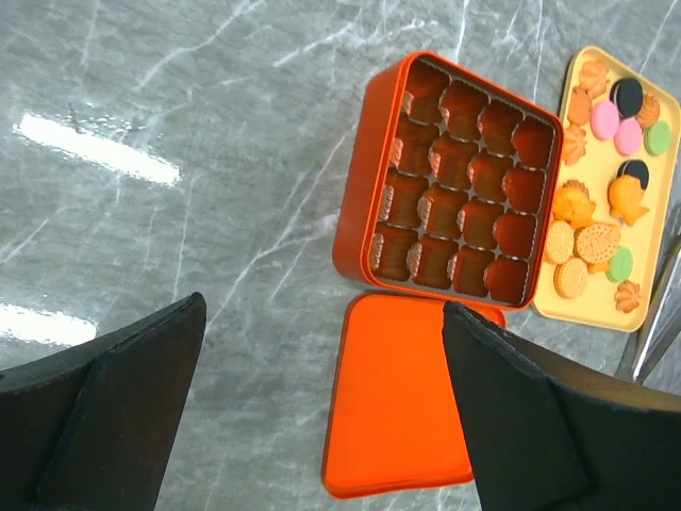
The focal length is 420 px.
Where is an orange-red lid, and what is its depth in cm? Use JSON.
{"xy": [396, 435], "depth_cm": 39.7}
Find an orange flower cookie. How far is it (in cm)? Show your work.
Position in the image: (594, 80)
Endpoints: (592, 61), (595, 97)
Size in the image = √((595 - 592)² + (97 - 61)²) = 36 px
True size ≈ 4.0 cm
Distance = focal length × true size / size in the image = 420 × 4.0 / 36 = 46.7 cm
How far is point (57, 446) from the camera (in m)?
0.073
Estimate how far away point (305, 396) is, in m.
0.356
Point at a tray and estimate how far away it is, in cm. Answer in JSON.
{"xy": [597, 167], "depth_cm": 49.2}
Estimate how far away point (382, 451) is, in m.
0.392
